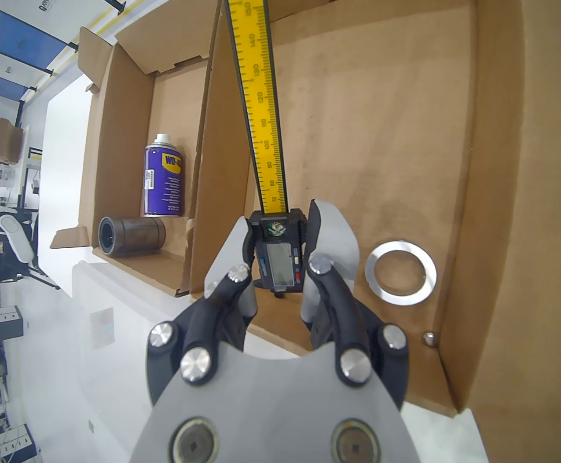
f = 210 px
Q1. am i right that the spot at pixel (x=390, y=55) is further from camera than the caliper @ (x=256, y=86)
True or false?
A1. true

